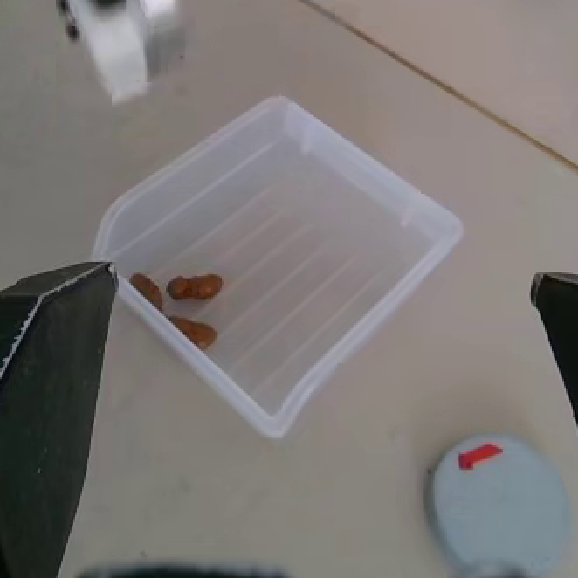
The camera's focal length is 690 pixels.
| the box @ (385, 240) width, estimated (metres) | 0.105 |
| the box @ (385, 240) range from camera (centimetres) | 30.7 |
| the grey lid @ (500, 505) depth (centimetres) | 23.6 |
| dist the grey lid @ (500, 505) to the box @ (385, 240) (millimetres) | 118 |
